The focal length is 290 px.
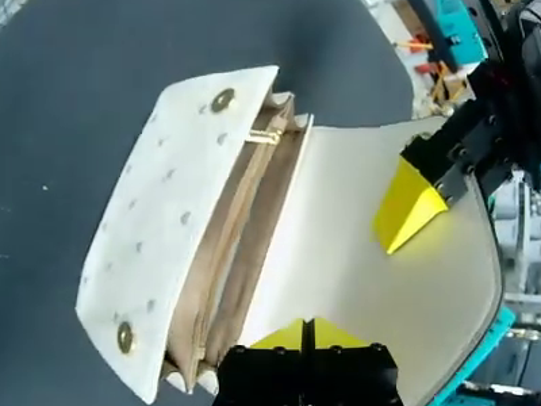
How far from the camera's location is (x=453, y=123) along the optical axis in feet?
0.353

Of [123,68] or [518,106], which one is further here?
[123,68]

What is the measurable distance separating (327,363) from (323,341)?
1.5 cm

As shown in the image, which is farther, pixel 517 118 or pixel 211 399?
pixel 211 399

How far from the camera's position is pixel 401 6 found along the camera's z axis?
218.8 cm

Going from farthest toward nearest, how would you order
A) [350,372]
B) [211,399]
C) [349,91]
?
[349,91] > [211,399] > [350,372]

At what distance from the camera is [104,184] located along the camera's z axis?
0.233m

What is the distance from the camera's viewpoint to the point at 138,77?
25.0 centimetres

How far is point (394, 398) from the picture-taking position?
5.8cm

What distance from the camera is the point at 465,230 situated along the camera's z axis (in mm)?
107

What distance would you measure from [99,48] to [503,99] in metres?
0.324

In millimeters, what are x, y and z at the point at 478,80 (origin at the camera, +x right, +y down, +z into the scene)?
(97, -61, 102)

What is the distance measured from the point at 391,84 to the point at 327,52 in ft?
0.775

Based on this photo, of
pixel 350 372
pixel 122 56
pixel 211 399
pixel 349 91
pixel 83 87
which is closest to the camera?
pixel 350 372

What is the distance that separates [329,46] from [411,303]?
45.3 centimetres

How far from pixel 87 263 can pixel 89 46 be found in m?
0.204

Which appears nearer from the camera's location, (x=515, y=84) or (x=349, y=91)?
(x=515, y=84)

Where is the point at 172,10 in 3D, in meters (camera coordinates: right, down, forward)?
(-0.121, -0.220, 0.263)

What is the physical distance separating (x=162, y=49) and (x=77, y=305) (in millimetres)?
265

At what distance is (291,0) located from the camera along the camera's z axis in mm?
380

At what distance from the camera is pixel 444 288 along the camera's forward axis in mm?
106

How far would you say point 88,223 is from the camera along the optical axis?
0.730 feet

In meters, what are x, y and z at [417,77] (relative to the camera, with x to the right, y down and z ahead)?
(1.463, -1.311, 2.464)
